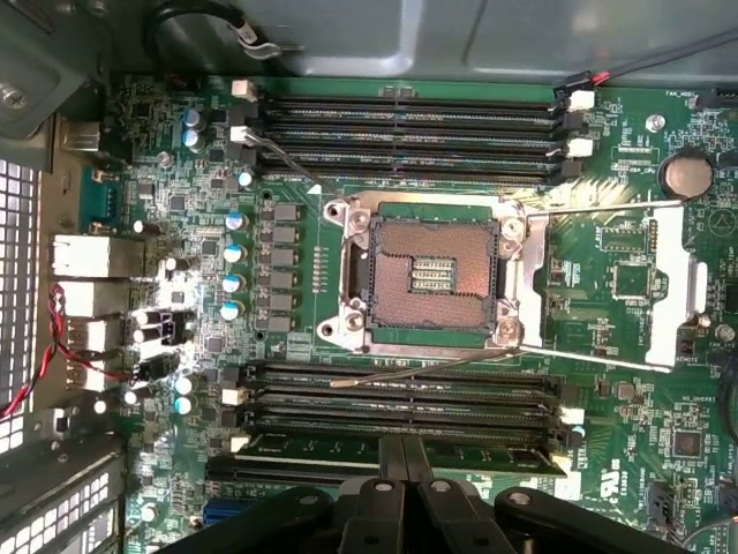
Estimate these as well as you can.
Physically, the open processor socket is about 13.9 cm in length.
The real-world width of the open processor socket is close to 6.7 cm.
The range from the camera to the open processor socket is 21.3 cm.
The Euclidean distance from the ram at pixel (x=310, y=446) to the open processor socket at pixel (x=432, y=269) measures 9.7 cm.
